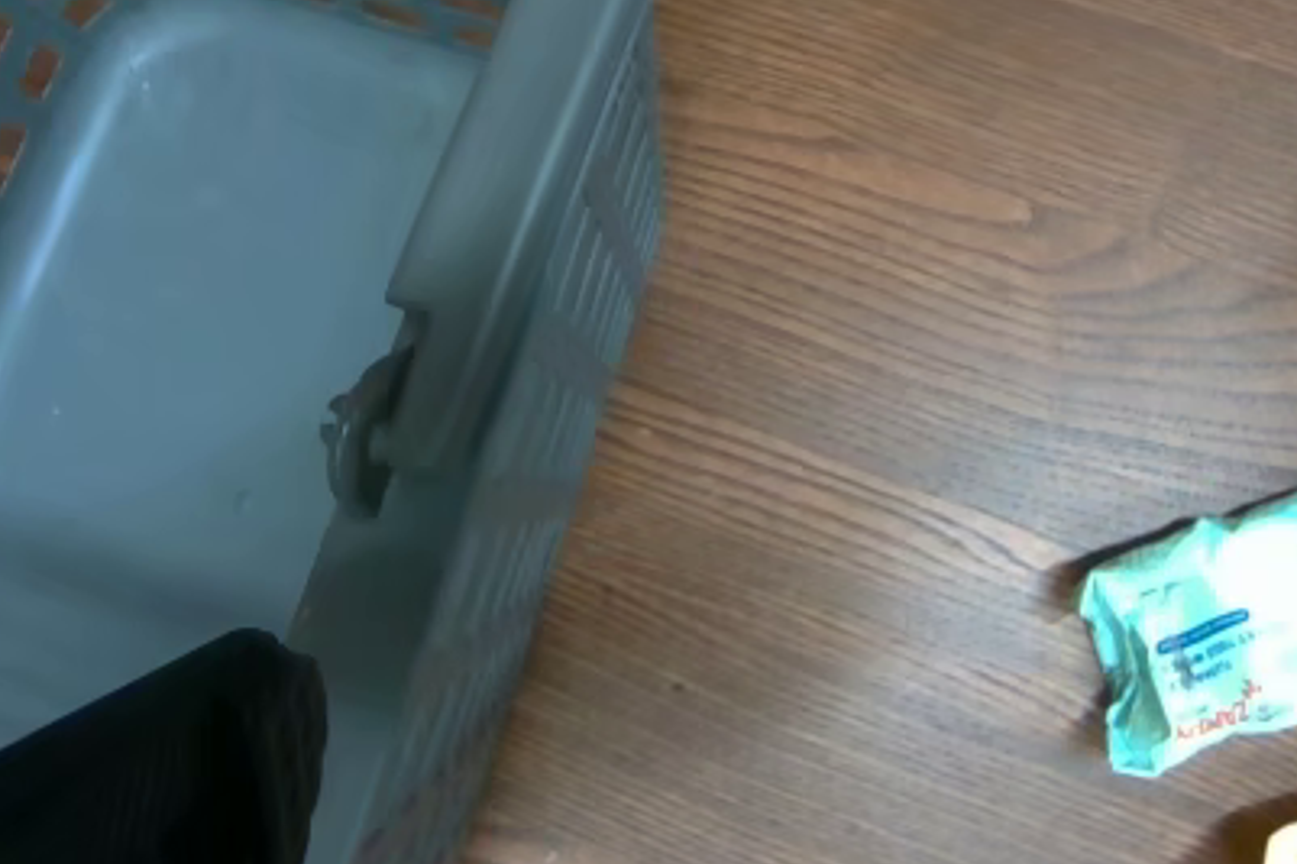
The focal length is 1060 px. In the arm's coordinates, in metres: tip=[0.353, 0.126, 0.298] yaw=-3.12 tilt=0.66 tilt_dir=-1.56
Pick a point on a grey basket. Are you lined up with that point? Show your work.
Grey basket: pixel (173, 114)
Going straight down, the gripper lands at: (793, 580)
Offset right in the image ≈ -0.239 m
Offset up in the image ≈ 0.171 m
Image right, in the arm's axes = (cos(yaw), sin(yaw)) = (cos(-3.12), sin(-3.12)) = (-1.000, -0.022)
Image up, in the arm's axes = (-sin(yaw), cos(yaw)) = (0.022, -1.000)
Move = offset right · image right + offset up · image up = -0.239 · (-1.000, -0.022) + 0.171 · (0.022, -1.000) = (0.243, -0.166) m
Target = tip + move = (0.353, 0.126) + (0.243, -0.166) = (0.596, -0.040) m
Distance to move = √(0.243² + (-0.166)²) = 0.294 m
Lined up (within 0.02 m)? 0.294 ≥ 0.02, so no
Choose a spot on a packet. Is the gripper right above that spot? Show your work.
Packet: pixel (1230, 609)
Going straight down, the gripper lands at: (793, 580)
Offset right in the image ≈ 0.153 m
Offset up in the image ≈ -0.007 m
Image right, in the arm's axes = (cos(yaw), sin(yaw)) = (cos(-3.12), sin(-3.12)) = (-1.000, -0.022)
Image up, in the arm's axes = (-sin(yaw), cos(yaw)) = (0.022, -1.000)
Move = offset right · image right + offset up · image up = 0.153 · (-1.000, -0.022) + (-0.007) · (0.022, -1.000) = (-0.153, 0.004) m
Target = tip + move = (0.353, 0.126) + (-0.153, 0.004) = (0.200, 0.130) m
Distance to move = √((-0.153)² + 0.004²) = 0.153 m
Lined up (within 0.02 m)? 0.153 ≥ 0.02, so no
